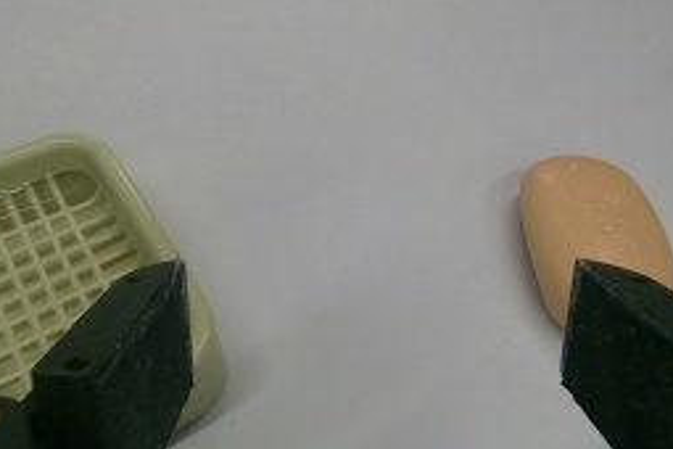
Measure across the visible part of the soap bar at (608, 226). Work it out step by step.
Real size ≈ 5.4 cm
Opposite edges: (528, 250), (655, 213)
Size in pixels = √((655 - 528)² + (250 - 213)²) = 132 px
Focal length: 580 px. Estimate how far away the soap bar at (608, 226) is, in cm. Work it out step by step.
Distance = focal length · real size / size in pixels = 580 · 5.4 / 132 = 23.7 cm
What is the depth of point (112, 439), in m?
0.069
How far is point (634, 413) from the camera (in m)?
0.081
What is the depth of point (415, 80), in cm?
31.2
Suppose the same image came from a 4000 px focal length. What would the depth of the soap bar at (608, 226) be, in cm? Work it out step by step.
Distance = focal length · real size / size in pixels = 4000 · 5.4 / 132 = 163.6 cm
